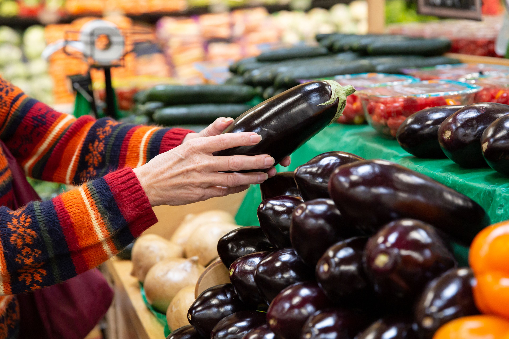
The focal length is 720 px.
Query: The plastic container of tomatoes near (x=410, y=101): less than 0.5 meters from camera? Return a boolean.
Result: False
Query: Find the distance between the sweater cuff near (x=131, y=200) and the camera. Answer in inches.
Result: Roughly 36.1 inches from the viewpoint.
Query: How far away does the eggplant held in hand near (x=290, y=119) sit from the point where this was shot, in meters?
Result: 0.938 meters from the camera.
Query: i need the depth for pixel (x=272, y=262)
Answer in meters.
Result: Depth: 0.785 meters.
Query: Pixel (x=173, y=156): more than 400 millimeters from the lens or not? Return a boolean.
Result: True
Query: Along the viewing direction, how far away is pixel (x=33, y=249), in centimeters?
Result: Its depth is about 89.9 centimeters.
